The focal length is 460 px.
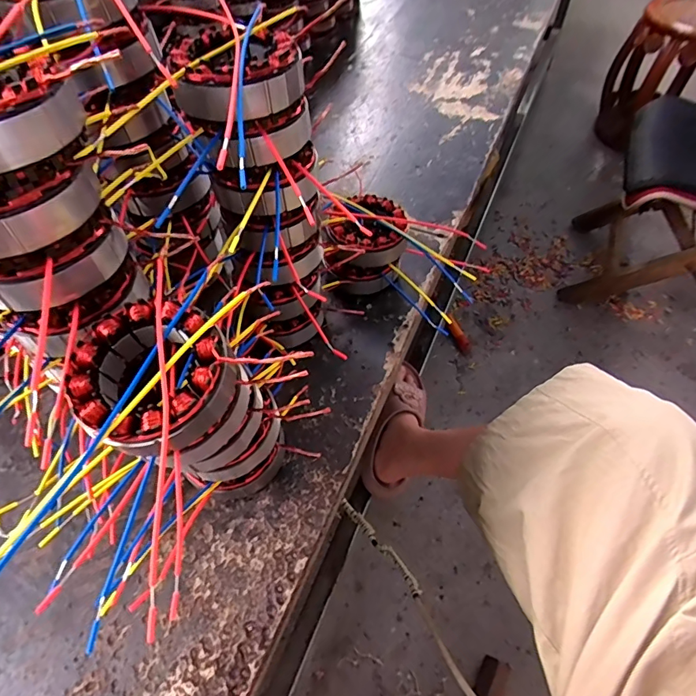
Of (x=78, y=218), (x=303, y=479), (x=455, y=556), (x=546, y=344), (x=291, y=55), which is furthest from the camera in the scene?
(x=546, y=344)

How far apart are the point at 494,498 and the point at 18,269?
1.746 ft

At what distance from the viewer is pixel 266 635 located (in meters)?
0.33

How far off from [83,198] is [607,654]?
0.52 metres

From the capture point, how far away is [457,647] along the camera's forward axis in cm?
79.2

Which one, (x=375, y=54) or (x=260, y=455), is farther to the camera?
(x=375, y=54)

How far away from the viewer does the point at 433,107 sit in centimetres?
77.6

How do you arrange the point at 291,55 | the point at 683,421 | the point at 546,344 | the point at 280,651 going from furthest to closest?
1. the point at 546,344
2. the point at 280,651
3. the point at 683,421
4. the point at 291,55

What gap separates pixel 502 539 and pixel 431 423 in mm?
514

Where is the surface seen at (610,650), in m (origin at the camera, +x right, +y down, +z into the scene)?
(0.222, 0.256, 0.386)

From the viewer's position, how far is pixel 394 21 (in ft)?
3.29

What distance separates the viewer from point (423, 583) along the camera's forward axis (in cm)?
84.4

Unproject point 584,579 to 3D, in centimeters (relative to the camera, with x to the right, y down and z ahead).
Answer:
(22.7, 22.2, 43.6)

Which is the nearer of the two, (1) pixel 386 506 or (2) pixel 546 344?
(1) pixel 386 506

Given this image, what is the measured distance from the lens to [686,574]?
0.38 m

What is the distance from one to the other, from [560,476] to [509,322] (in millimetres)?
733

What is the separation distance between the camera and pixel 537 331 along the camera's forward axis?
1137 millimetres

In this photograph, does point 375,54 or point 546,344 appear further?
point 546,344

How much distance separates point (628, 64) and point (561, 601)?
68.76 inches

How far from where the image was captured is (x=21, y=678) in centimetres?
32.1

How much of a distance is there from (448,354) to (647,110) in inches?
27.41

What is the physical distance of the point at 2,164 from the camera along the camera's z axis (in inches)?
8.58

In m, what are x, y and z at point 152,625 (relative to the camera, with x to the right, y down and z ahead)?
(-0.145, 0.207, 0.339)
